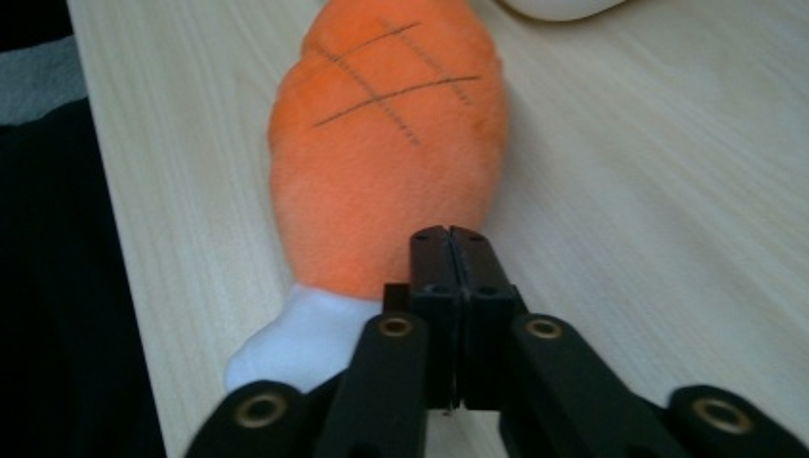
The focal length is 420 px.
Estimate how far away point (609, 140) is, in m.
0.16
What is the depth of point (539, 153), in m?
0.16
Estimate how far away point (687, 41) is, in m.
0.17
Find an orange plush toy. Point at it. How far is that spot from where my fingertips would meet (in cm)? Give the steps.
Where the fingertips would meet: pixel (436, 252), depth ~ 11.2 cm
Orange plush toy: pixel (388, 123), depth ~ 11.3 cm
Ahead = object depth - fingertip depth = 11.3 - 11.2 = 0.1 cm
Right of the fingertips ~ -1.3 cm
Down from the fingertips ~ -3.5 cm
Distance = sqrt(ahead**2 + right**2 + down**2) = sqrt(0.1**2 + (-1.3)**2 + (-3.5)**2) = 3.7 cm
